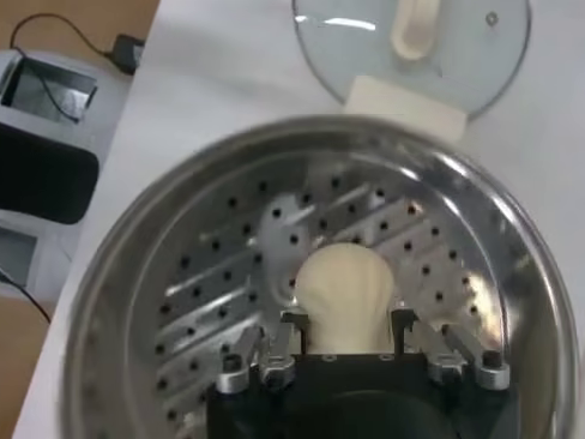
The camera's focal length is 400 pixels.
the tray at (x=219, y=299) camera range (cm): 29.8
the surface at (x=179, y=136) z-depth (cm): 45.2
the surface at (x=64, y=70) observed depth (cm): 96.2
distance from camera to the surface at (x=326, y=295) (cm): 22.6
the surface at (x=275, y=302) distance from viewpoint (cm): 29.7
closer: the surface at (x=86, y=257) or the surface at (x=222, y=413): surface at (x=222, y=413)
